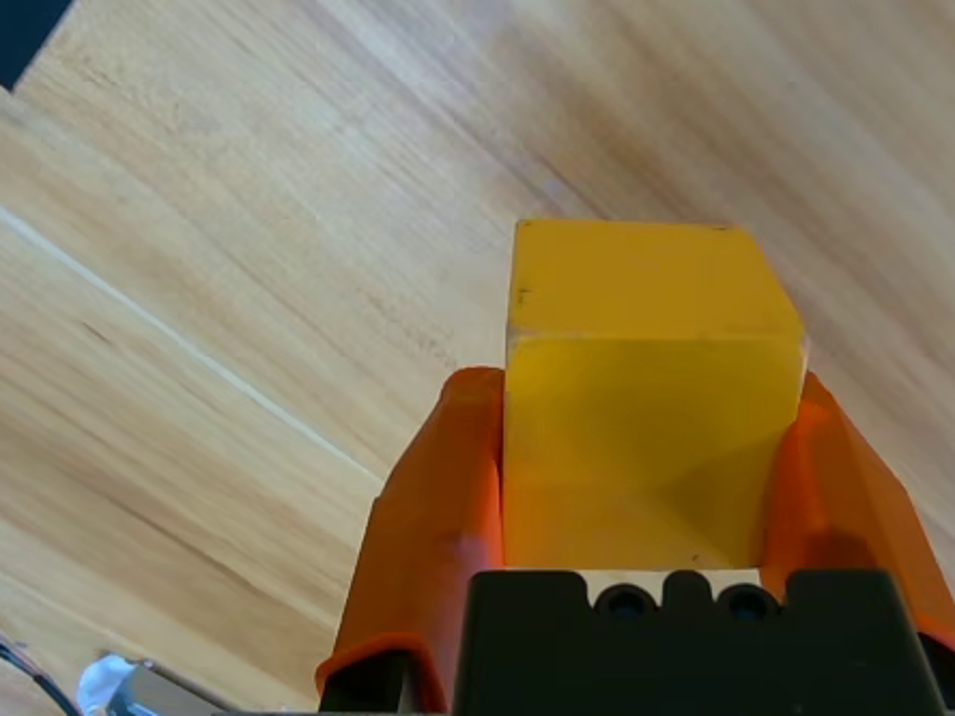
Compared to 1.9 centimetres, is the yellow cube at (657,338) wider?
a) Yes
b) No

a

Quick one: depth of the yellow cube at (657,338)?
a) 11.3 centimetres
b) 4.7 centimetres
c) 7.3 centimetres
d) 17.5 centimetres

a

